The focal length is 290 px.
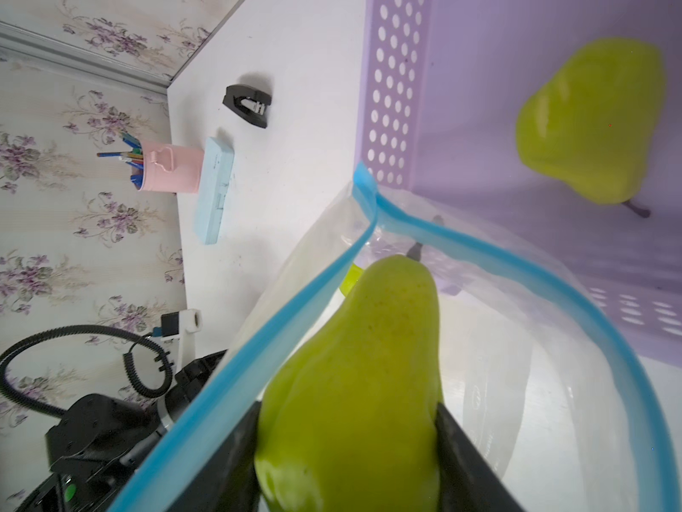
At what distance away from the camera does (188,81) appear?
2.121 feet

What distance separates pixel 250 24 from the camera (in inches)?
18.45

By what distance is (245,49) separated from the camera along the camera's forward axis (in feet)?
1.594

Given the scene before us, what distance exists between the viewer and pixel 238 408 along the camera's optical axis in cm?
15.4

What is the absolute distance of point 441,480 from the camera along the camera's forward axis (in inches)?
3.20

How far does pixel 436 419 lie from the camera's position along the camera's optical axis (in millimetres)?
86

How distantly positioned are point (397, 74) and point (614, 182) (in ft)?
0.585

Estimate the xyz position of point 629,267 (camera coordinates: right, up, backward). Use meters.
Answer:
(0.195, -0.007, -0.193)

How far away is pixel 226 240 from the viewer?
577 mm

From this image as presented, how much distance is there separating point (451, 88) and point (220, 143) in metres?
0.429

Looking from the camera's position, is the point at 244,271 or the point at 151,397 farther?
the point at 244,271

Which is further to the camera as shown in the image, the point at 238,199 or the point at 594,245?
the point at 238,199

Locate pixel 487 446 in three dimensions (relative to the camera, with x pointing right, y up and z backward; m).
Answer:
(0.131, -0.157, -0.256)

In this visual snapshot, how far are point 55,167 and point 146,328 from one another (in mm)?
393

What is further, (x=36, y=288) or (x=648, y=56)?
(x=36, y=288)

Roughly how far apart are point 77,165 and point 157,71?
0.272 meters

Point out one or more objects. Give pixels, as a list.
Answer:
- pear (365, 337)

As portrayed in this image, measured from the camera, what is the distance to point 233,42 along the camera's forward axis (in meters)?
0.508
